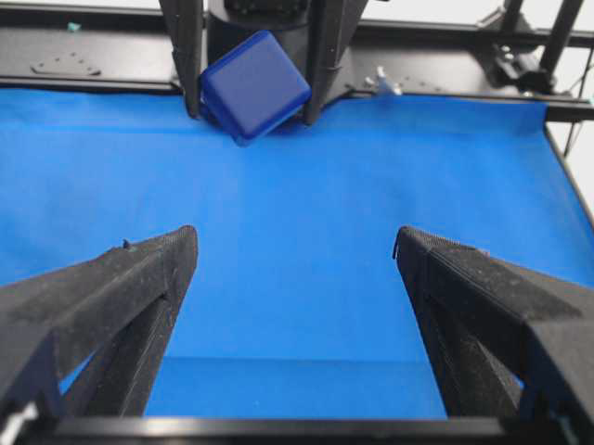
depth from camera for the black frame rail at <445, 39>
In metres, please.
0.724

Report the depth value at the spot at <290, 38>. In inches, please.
21.7

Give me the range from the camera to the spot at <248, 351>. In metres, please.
0.407

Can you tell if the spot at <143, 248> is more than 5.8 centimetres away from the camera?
Yes.

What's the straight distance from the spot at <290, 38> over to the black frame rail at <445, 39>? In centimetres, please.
26.3

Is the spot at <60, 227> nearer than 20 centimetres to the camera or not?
No.

